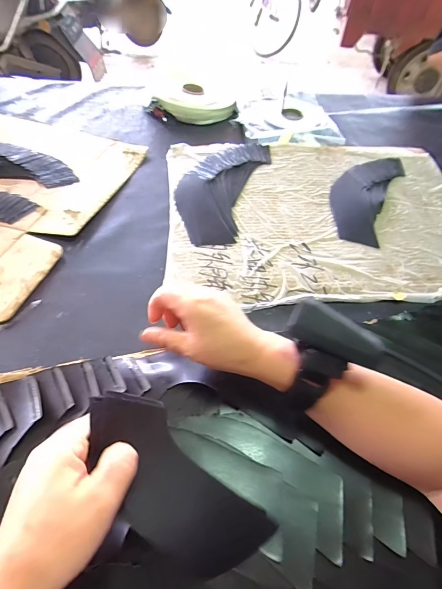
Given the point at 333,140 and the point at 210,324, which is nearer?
the point at 210,324

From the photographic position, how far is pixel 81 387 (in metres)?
0.310

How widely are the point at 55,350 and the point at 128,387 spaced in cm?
10.5

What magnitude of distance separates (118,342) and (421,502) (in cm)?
31.7

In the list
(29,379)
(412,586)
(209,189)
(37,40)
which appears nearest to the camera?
(412,586)

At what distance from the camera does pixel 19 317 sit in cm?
37.5

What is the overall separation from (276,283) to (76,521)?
0.320 metres

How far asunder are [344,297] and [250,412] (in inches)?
7.89

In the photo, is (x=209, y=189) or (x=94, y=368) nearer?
(x=94, y=368)

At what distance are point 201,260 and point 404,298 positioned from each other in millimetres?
271

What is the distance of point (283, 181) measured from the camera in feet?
1.778

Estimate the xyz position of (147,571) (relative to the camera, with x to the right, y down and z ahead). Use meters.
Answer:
(-0.052, 0.194, 0.227)

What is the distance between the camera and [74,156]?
56.9 cm

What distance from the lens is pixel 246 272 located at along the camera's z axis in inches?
16.72

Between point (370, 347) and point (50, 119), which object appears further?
point (50, 119)

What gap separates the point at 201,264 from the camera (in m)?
0.431

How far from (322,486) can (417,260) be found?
34.9cm

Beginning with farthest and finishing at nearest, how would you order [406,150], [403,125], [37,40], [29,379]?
1. [37,40]
2. [403,125]
3. [406,150]
4. [29,379]

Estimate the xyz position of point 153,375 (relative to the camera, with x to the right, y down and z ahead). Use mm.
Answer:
(-67, 80, 321)

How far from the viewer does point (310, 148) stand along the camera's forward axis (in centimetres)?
59.8

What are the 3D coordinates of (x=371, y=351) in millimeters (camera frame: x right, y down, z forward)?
(109, 41, 235)

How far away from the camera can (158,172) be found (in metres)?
0.559

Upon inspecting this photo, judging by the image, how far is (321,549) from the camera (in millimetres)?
241
